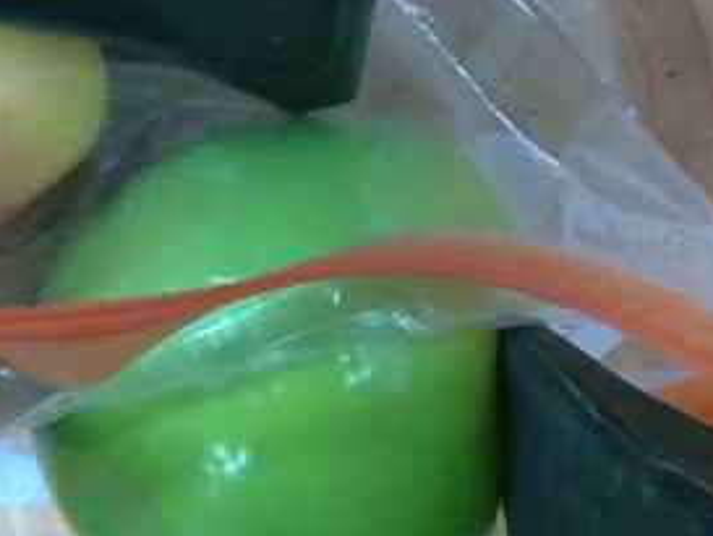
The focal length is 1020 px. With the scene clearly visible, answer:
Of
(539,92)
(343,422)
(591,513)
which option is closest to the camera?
(591,513)

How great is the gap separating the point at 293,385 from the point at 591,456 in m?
0.04

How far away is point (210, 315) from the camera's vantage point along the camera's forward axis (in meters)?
0.12

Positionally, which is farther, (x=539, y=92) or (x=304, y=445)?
(x=539, y=92)

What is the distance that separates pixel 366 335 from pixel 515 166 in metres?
0.07

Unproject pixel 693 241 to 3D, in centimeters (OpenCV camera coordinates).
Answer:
(6.0, -0.5, 18.8)

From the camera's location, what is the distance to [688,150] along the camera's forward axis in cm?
19.0

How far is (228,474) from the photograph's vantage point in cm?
12.3

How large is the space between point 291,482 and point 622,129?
10.2 cm

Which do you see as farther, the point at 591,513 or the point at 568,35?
the point at 568,35

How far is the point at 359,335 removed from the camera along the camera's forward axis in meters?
0.12

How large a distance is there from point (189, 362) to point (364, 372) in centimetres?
2.1

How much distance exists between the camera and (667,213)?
18.8 centimetres

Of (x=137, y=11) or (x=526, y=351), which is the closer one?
(x=137, y=11)

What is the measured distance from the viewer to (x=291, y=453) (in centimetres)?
12.2

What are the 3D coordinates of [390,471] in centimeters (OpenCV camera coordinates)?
(0.4, 2.4, 12.5)

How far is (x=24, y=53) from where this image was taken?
0.11 metres

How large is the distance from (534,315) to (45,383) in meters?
0.06

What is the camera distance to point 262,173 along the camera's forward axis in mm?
126

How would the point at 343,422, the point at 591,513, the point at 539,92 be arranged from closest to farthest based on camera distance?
1. the point at 591,513
2. the point at 343,422
3. the point at 539,92

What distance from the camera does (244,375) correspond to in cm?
12.1

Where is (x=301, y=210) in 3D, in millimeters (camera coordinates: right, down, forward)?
(-7, -7, 123)
